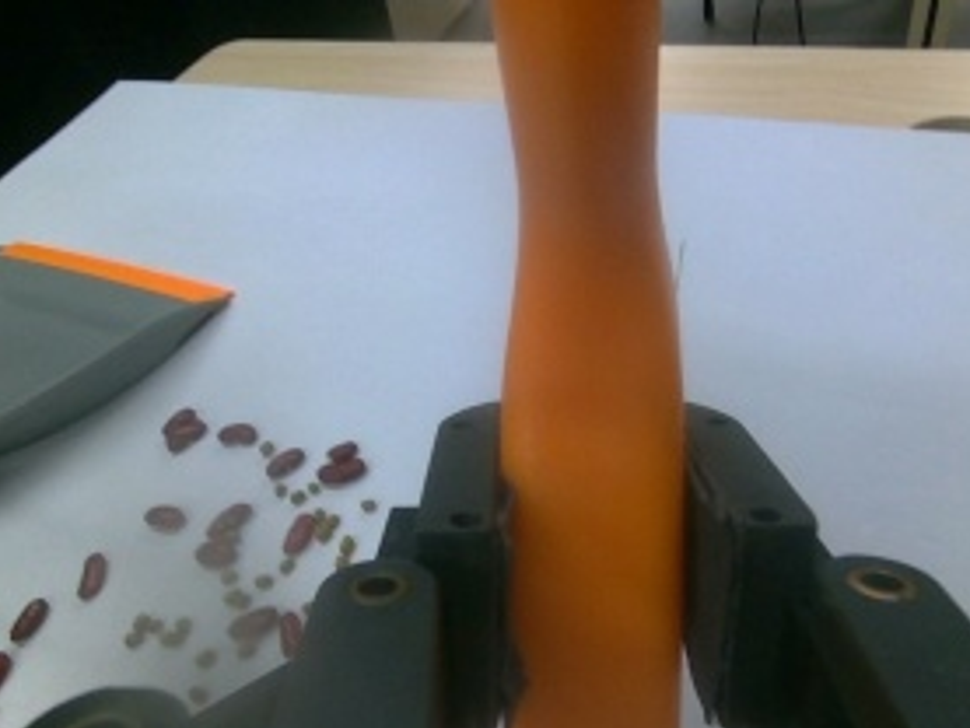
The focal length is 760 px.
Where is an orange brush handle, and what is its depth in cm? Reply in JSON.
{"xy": [593, 411], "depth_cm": 8.2}
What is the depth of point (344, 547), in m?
0.251
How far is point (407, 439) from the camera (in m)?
0.278
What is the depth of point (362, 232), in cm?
36.7
